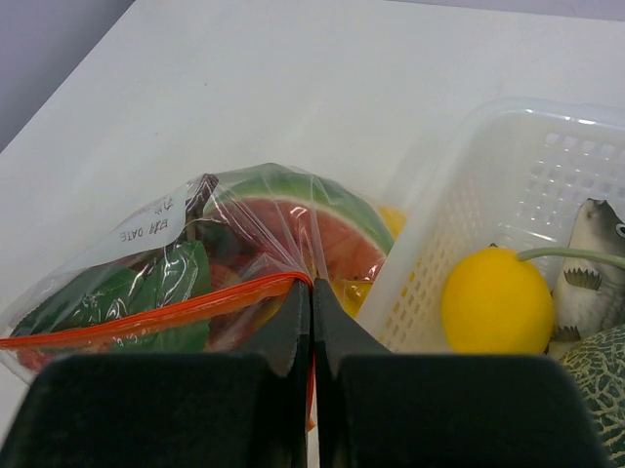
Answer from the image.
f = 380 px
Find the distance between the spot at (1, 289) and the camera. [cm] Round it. Looks like 43 cm.
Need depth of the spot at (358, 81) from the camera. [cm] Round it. Depth: 42 cm.
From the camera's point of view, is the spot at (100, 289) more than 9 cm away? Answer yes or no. Yes.
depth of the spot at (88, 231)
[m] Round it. Close to 0.44 m.
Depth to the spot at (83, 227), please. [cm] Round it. Estimated at 44 cm.
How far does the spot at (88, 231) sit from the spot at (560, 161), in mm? Roughly 466 mm.
